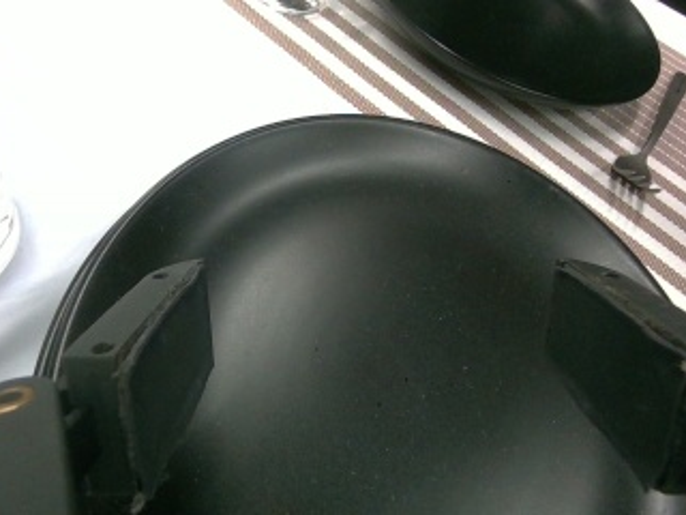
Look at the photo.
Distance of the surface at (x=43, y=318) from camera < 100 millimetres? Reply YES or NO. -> NO
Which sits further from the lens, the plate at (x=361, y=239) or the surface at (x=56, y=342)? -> The plate at (x=361, y=239)
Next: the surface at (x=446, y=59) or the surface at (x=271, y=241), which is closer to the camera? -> The surface at (x=271, y=241)
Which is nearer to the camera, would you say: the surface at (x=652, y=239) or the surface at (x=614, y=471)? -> The surface at (x=614, y=471)
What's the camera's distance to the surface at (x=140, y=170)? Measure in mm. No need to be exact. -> Around 195 millimetres
